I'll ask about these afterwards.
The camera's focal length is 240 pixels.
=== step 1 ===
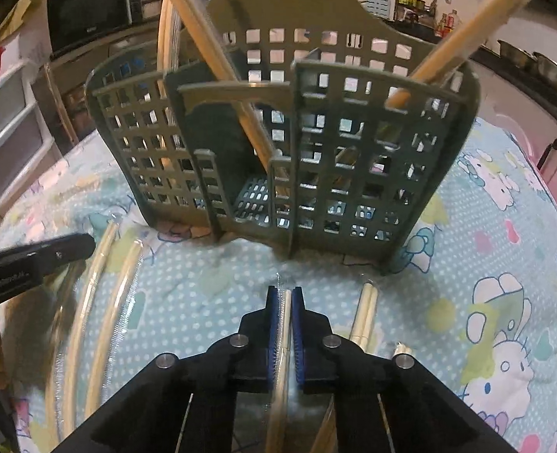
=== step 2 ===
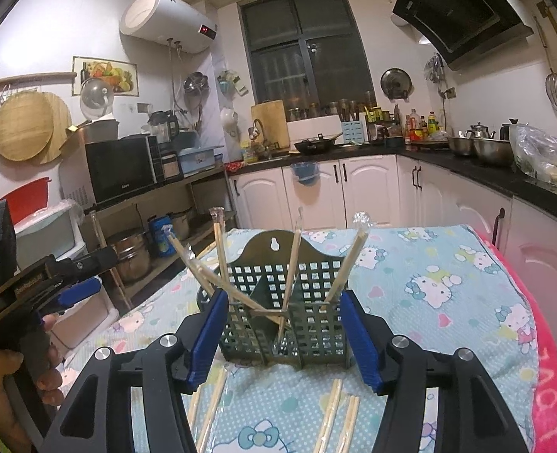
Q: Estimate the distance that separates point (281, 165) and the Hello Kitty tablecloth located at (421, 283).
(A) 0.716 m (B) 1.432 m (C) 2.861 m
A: (B)
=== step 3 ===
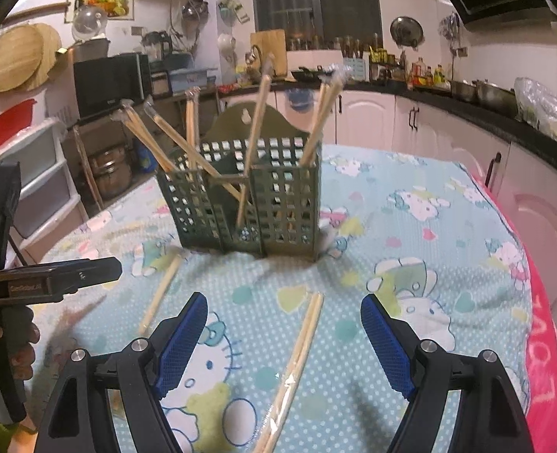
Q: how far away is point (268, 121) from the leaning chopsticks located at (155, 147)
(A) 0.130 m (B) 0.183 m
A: (A)
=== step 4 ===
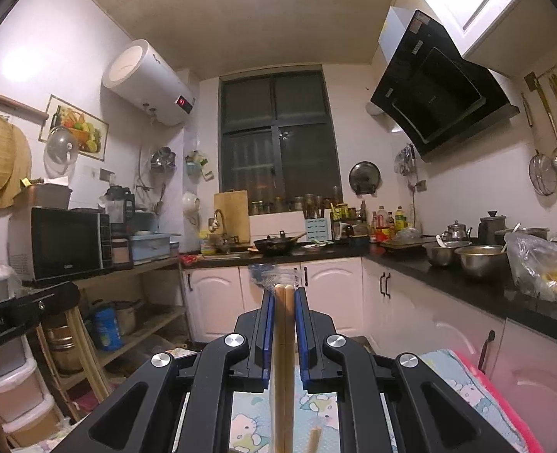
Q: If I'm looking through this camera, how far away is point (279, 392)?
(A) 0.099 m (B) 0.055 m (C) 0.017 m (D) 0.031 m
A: (A)
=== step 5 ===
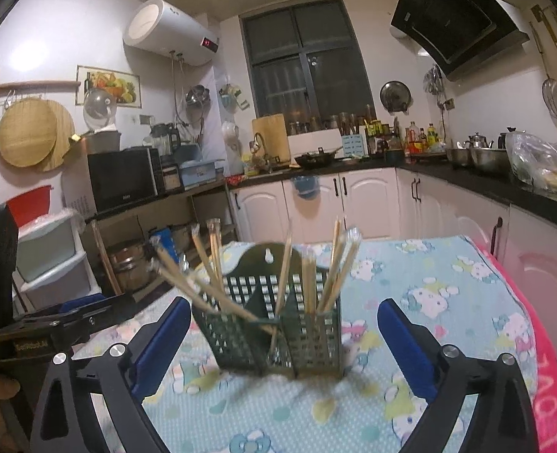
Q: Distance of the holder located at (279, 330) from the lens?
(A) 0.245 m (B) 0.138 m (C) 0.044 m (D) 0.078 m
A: (A)
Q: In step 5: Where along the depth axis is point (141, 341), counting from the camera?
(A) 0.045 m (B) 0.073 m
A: (B)
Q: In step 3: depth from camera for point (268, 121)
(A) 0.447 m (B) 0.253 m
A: (B)
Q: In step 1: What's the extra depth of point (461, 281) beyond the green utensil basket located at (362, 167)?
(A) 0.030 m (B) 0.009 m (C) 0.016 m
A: (A)
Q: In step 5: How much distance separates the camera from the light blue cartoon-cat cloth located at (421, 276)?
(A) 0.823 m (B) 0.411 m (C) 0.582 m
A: (B)
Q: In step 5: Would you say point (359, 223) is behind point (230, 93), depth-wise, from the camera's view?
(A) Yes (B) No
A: (B)
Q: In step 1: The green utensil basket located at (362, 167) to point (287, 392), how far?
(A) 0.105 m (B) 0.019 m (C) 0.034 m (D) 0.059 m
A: (A)
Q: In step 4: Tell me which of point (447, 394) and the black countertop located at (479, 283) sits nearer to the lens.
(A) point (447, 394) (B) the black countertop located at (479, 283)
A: (A)
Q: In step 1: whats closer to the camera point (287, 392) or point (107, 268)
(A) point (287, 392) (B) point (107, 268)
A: (A)
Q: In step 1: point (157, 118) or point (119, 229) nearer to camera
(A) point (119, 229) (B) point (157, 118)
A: (B)
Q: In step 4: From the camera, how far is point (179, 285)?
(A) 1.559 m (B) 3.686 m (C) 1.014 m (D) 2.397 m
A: (A)
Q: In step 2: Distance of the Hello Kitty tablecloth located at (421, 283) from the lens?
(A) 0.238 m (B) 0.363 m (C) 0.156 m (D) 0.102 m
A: (B)
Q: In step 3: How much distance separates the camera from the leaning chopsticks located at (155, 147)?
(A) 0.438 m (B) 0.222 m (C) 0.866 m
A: (B)
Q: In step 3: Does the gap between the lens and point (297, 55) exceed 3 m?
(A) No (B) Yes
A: (A)
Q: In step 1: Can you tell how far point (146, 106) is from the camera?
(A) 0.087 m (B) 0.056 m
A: (A)
